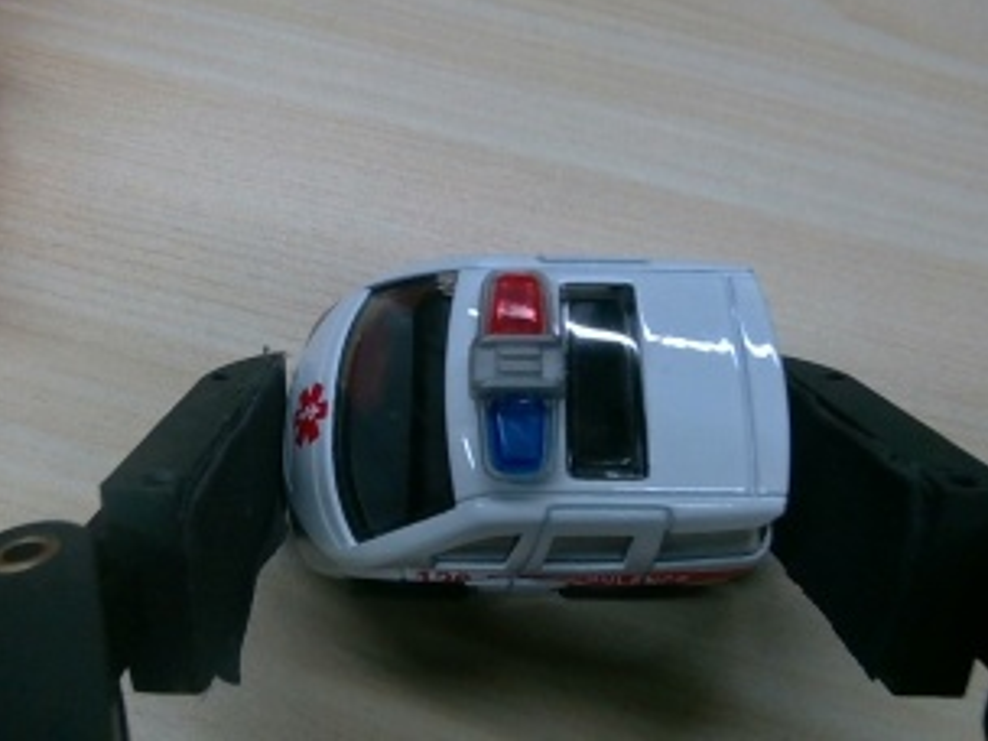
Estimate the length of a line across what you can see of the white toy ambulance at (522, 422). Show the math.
True size ≈ 5.2 cm
Edge pixels: (294, 422), (788, 422)
Size in the image = 788 − 294 = 494 px
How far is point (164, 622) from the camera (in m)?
0.062
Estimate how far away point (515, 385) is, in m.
0.063
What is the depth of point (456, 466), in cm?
6.7
